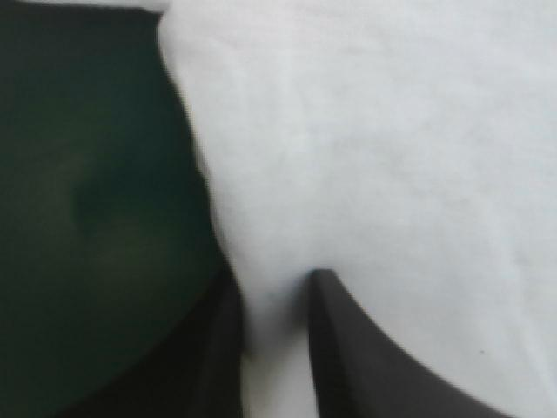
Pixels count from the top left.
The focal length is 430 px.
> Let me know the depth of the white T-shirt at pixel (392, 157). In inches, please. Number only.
4.1
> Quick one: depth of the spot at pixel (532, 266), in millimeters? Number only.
110
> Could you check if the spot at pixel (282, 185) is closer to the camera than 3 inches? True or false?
False
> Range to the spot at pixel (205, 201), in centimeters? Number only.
10.2
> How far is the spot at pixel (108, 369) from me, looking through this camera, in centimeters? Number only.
12.4
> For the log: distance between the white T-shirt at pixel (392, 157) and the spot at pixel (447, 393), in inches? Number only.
2.2
